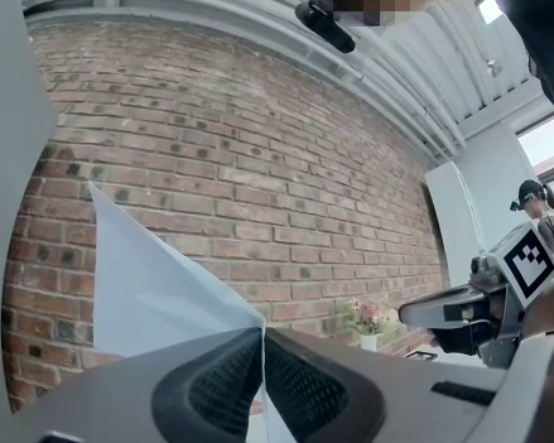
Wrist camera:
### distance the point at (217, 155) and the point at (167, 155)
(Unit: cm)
16.1 cm.

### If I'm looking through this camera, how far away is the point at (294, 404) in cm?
6.9 cm.

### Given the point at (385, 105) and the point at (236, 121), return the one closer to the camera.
The point at (236, 121).

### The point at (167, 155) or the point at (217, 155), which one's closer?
The point at (167, 155).

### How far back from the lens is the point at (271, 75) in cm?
94.1 cm.

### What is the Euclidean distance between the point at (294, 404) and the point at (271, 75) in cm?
126.3 cm.

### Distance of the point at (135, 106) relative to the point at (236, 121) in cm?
37.1 cm.

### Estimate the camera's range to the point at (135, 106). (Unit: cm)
50.6 cm.

